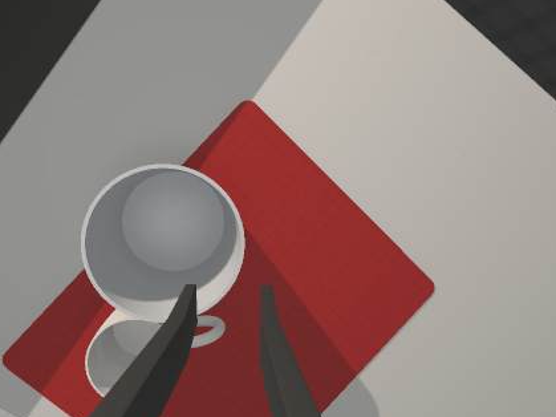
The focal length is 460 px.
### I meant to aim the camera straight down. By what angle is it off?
approx. 11°

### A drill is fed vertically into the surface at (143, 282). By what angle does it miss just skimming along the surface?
approx. 2°

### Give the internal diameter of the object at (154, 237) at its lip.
approx. 11cm

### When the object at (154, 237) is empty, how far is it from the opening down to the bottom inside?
approx. 14cm

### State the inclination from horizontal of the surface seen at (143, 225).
approx. 0°

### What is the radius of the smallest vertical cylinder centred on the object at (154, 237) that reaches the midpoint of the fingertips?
approx. 3cm

